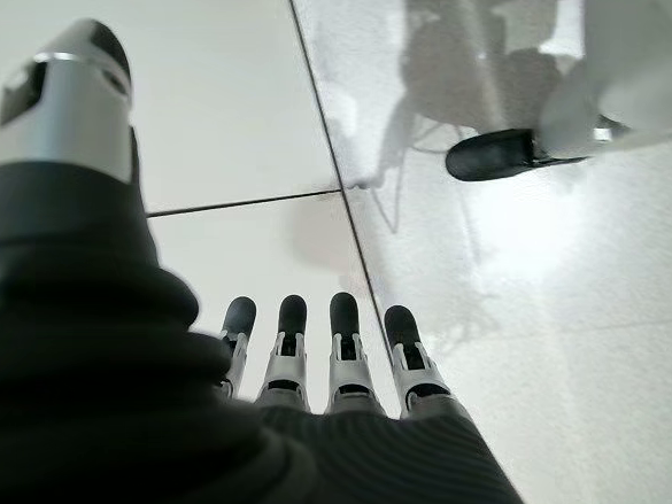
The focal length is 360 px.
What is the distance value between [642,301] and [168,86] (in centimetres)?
63.0

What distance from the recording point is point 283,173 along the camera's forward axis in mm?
371

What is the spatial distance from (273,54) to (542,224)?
43.2 centimetres

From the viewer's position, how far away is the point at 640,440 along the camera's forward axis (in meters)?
0.572

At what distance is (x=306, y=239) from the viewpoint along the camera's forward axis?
1.292 feet

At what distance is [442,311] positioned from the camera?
60.1 centimetres

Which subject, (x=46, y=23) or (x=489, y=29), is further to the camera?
(x=489, y=29)

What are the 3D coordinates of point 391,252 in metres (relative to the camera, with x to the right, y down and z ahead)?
(0.089, -0.002, 0.605)

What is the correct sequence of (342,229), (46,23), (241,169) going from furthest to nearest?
(342,229), (241,169), (46,23)

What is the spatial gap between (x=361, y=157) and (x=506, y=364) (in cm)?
38.7

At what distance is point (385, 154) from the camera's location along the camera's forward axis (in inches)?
22.80

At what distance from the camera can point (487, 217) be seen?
56.4cm

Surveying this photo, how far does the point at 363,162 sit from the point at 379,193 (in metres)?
0.057

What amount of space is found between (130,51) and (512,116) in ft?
1.619

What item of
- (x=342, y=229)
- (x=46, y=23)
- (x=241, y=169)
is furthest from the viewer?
(x=342, y=229)

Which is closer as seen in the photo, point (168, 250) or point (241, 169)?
point (168, 250)

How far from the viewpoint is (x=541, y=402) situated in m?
0.589

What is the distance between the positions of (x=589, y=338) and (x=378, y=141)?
413 mm

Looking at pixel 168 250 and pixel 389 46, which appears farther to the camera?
pixel 389 46

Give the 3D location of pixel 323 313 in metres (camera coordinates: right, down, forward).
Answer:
(-0.014, 0.066, 0.394)

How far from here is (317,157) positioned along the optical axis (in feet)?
1.563

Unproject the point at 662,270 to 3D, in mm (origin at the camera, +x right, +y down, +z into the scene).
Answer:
(424, 22, 530)

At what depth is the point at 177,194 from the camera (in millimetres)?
223
